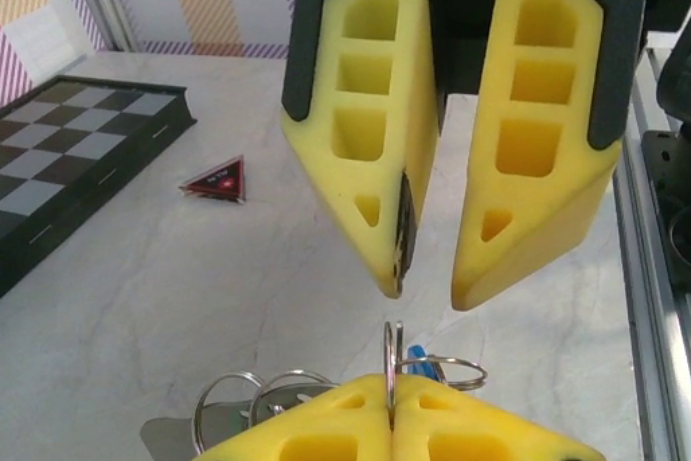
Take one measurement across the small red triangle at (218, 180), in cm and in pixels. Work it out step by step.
Real size ≈ 5.5 cm
Edge pixels: (184, 182), (243, 179)
Size in pixels = √((243 - 184)² + (182 - 179)²) = 59 px
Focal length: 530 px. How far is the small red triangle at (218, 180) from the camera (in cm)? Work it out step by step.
Depth = focal length · real size / size in pixels = 530 · 5.5 / 59 = 49.4 cm
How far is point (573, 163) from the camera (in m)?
0.090
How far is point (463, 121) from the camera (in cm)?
55.9
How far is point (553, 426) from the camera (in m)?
0.295
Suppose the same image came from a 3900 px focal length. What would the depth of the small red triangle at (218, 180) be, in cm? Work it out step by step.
Depth = focal length · real size / size in pixels = 3900 · 5.5 / 59 = 363.6 cm
